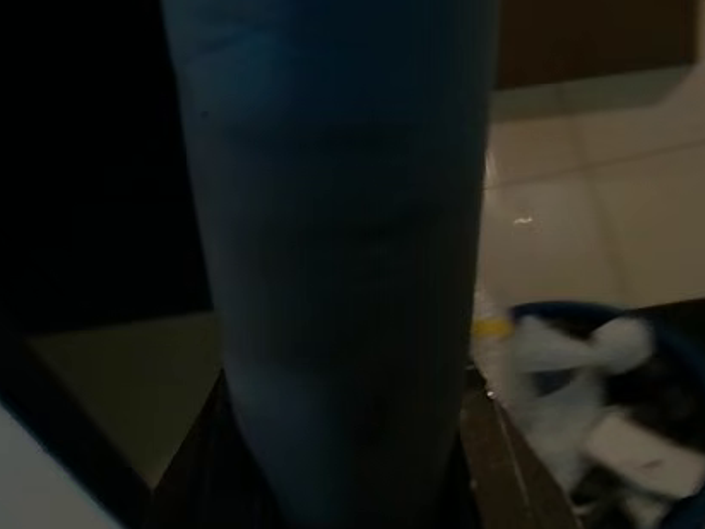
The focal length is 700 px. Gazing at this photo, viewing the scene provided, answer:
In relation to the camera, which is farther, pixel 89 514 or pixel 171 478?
pixel 89 514

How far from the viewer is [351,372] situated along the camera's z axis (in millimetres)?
60

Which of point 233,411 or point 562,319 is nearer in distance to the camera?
point 233,411

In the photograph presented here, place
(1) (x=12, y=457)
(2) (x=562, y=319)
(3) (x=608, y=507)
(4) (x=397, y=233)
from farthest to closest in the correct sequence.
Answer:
(2) (x=562, y=319)
(3) (x=608, y=507)
(1) (x=12, y=457)
(4) (x=397, y=233)

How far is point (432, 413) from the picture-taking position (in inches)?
2.61

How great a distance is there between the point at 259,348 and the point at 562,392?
0.639m

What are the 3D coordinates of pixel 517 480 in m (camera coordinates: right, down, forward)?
(0.017, 0.022, 0.072)

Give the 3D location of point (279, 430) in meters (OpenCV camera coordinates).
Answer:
(-0.007, 0.016, 0.065)

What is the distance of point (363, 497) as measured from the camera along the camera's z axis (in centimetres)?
6.8

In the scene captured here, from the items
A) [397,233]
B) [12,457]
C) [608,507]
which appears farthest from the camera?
[608,507]

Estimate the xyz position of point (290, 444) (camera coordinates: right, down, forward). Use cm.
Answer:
(-0.6, 1.7, 6.5)

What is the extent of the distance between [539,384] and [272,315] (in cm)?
62.8

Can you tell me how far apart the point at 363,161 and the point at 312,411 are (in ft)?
0.075

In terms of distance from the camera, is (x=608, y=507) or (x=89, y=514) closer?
(x=89, y=514)

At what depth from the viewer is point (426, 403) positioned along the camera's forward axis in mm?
65

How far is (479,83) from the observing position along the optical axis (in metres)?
0.059

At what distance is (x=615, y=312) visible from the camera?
0.696 meters

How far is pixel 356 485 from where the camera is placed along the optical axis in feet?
0.219

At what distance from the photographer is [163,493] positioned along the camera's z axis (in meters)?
0.068

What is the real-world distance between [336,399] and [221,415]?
18 millimetres

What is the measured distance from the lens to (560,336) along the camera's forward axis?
0.649 meters

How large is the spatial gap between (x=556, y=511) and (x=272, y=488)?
0.093 feet
